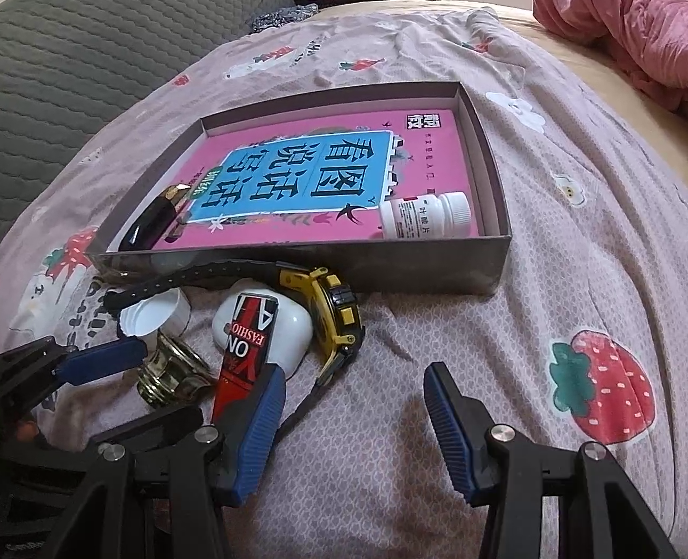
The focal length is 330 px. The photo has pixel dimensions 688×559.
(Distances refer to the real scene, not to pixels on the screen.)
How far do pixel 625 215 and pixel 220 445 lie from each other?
0.917 feet

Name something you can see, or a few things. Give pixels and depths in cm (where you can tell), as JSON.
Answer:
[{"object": "pink quilt", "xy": [680, 46]}, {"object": "strawberry-print bedsheet", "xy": [546, 286], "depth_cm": 15.0}, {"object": "white pill bottle", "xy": [425, 215], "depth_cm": 15.6}]

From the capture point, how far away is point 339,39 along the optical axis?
0.564m

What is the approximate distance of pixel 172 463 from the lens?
62 mm

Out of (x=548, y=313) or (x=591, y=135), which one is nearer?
(x=548, y=313)

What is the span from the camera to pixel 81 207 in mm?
323

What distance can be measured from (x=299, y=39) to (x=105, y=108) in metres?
0.521

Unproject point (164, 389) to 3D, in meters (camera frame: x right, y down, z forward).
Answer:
(-0.087, 0.052, 0.133)

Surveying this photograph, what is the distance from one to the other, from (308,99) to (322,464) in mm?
328

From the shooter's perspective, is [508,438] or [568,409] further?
[568,409]

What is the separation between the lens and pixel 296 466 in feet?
0.409

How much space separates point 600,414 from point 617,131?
33.8 cm

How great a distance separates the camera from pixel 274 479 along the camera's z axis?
4.86 inches

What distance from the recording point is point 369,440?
5.00 inches

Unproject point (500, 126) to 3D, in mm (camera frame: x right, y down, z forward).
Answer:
(141, -142, 251)

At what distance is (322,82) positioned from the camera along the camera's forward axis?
0.402 meters

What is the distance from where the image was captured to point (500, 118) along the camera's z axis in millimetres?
253
